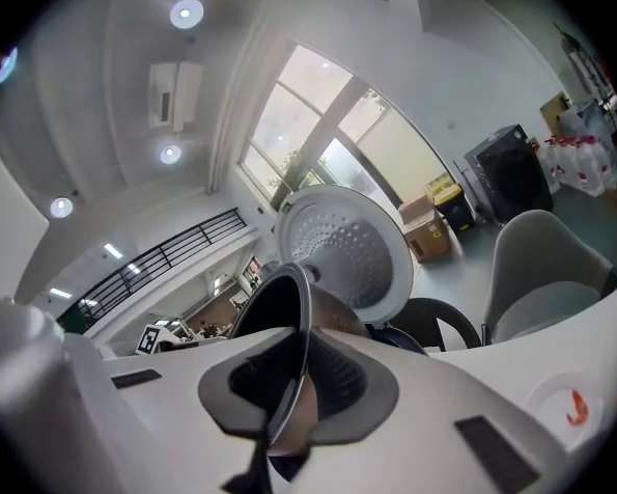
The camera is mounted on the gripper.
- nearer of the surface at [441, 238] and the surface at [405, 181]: surface at [441, 238]
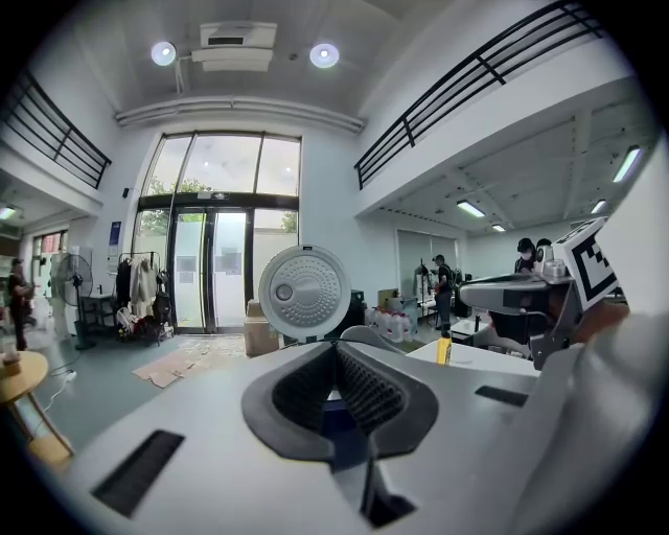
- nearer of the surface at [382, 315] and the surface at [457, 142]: surface at [457, 142]
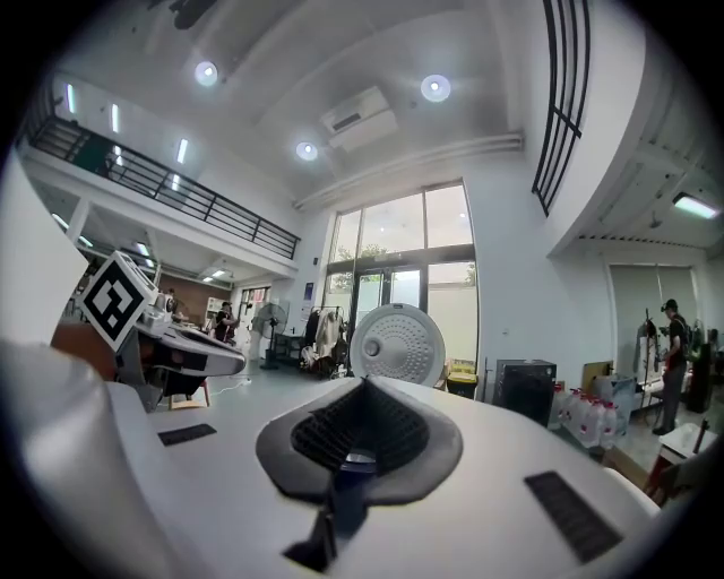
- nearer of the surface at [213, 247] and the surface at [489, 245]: surface at [489, 245]
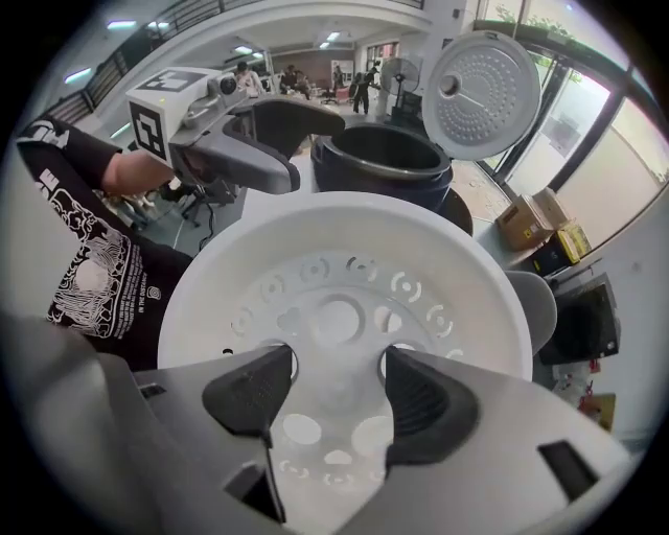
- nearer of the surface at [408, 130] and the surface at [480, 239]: surface at [408, 130]
